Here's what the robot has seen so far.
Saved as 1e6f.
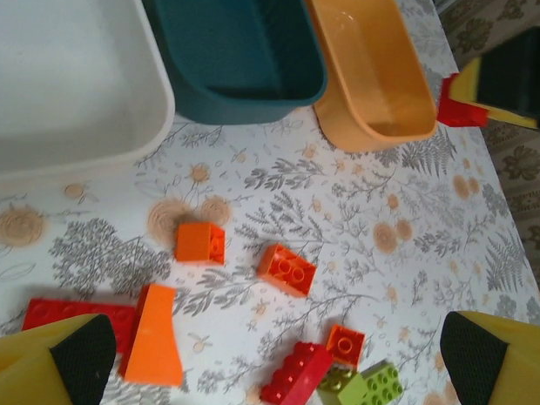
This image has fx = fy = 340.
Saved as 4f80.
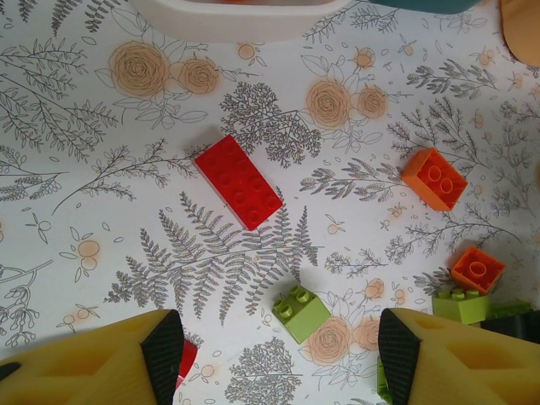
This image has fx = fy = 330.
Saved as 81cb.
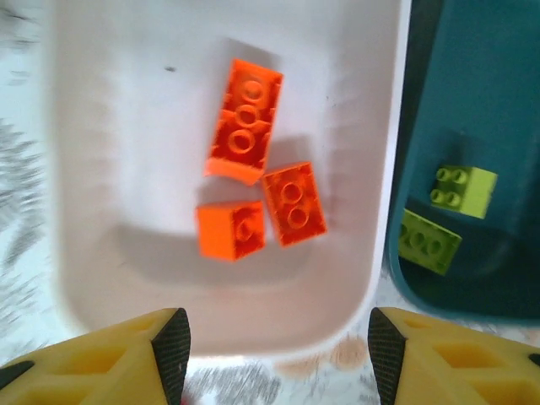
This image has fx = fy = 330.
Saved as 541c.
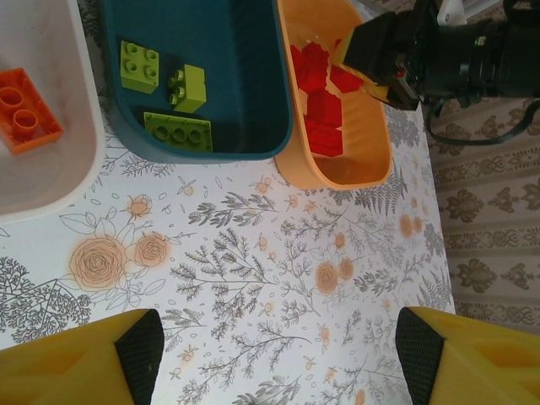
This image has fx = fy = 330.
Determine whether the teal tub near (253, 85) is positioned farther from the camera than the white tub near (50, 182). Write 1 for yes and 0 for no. 1
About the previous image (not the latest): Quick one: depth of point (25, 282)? 20.2 centimeters
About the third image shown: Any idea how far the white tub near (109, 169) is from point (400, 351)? 19.0 centimeters
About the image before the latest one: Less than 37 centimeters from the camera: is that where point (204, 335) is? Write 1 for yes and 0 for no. 1
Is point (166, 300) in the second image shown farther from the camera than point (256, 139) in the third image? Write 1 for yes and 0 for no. 1
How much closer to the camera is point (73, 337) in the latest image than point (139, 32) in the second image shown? 16.2 centimeters
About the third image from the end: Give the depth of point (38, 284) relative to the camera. 21.5 centimeters
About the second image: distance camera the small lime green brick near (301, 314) 23.0 centimeters
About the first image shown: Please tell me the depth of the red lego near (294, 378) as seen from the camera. 27.4 centimeters
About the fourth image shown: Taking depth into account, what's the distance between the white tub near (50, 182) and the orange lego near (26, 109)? 5.0 centimeters
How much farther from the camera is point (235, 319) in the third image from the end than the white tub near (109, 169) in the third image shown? 4.9 centimeters
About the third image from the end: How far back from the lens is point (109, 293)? 22.6 centimeters
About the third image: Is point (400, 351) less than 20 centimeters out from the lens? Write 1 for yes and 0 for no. 1
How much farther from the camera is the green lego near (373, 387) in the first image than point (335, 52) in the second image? 5.6 centimeters
